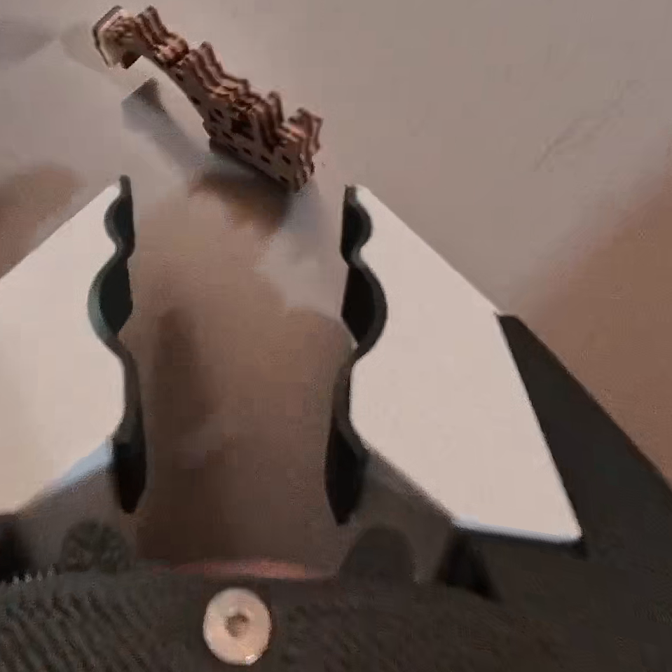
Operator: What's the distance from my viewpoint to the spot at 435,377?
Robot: 0.085 m
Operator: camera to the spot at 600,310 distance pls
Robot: 0.168 m
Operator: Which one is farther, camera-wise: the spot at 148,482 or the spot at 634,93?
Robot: the spot at 634,93
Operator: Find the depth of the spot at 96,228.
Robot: 0.103 m
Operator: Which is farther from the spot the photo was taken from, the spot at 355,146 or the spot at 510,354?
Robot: the spot at 355,146
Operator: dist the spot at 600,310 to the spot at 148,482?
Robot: 0.130 m
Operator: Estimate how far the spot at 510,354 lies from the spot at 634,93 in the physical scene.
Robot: 0.145 m
